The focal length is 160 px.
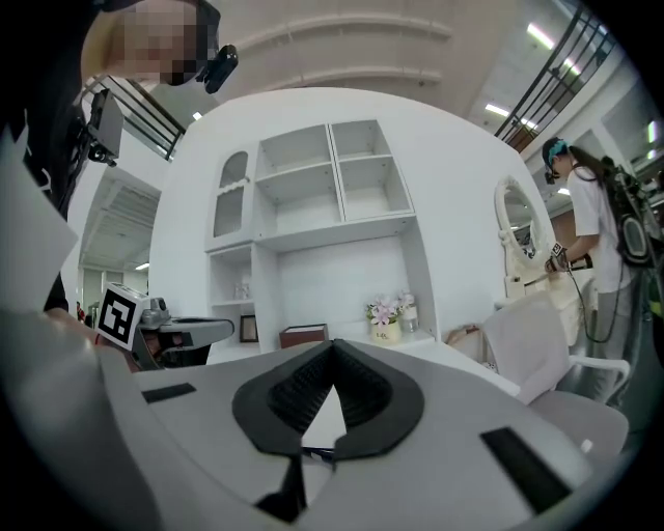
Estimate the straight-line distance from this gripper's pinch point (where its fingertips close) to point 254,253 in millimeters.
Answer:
641

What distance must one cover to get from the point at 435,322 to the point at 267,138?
126.4 cm

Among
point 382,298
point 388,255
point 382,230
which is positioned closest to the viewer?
point 382,298

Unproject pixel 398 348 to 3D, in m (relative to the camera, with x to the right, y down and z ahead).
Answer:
(0.246, 0.319, 0.527)

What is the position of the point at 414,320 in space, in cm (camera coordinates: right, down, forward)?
(37.2, 26.0, 65.4)

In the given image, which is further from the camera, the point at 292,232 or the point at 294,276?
the point at 294,276

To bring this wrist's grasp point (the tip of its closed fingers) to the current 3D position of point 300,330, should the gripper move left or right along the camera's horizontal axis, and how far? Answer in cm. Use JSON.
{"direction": "left", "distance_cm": 14.2}

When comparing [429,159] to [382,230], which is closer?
[382,230]

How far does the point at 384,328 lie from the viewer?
0.586 metres

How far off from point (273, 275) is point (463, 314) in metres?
1.076

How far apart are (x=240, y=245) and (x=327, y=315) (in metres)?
0.558

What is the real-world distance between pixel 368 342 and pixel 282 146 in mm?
1187

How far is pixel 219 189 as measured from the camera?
0.705 metres

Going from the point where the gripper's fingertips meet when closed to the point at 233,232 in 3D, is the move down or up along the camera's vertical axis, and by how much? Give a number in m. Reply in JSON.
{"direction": "up", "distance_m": 0.201}

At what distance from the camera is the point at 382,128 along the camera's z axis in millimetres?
665

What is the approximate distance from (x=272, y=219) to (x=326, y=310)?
0.603 metres

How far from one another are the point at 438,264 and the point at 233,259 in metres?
1.141

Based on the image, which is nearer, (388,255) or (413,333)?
(413,333)

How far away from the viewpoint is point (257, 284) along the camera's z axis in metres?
0.632

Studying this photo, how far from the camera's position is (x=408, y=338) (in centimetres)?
57.5

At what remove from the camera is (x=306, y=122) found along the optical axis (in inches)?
39.97

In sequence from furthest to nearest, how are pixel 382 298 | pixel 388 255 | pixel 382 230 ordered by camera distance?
1. pixel 388 255
2. pixel 382 230
3. pixel 382 298

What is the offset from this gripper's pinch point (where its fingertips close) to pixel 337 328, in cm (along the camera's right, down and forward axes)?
(2.7, 27.7, 67.2)

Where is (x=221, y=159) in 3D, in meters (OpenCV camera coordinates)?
(-0.706, -0.664, 0.749)

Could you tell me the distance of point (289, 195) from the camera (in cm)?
86.4

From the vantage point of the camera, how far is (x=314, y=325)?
2.466 ft

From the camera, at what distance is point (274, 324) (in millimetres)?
713
